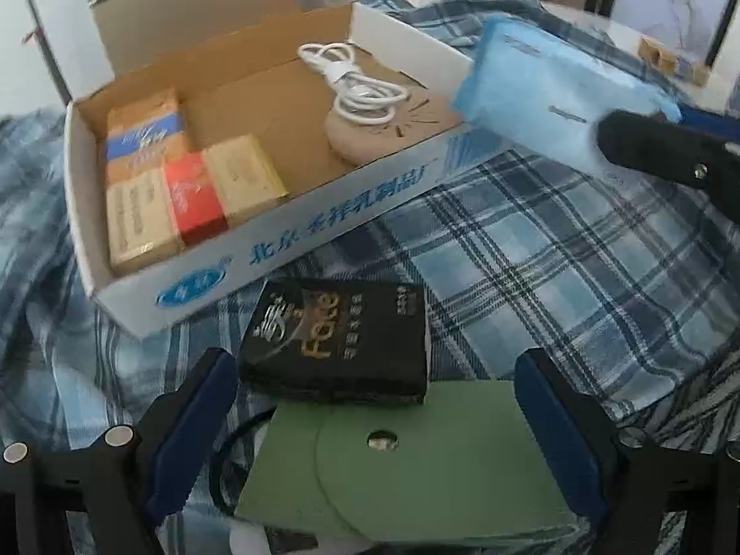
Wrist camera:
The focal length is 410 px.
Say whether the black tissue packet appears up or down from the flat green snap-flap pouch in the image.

up

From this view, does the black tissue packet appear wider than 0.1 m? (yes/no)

no

